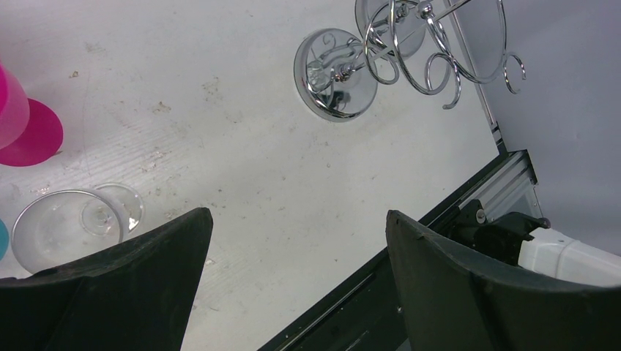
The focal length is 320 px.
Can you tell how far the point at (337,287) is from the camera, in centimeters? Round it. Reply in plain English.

In this image, the depth of the point at (337,287) is roughly 51 centimeters.

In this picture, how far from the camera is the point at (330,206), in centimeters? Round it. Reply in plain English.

The point at (330,206) lies at roughly 50 centimeters from the camera.

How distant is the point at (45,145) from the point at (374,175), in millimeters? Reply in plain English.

The segment joining the point at (374,175) and the point at (45,145) has a length of 451 millimeters.

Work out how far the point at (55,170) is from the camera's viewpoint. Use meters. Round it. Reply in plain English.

The point at (55,170) appears at a camera distance of 0.35 meters.

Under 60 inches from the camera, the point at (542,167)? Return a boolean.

True

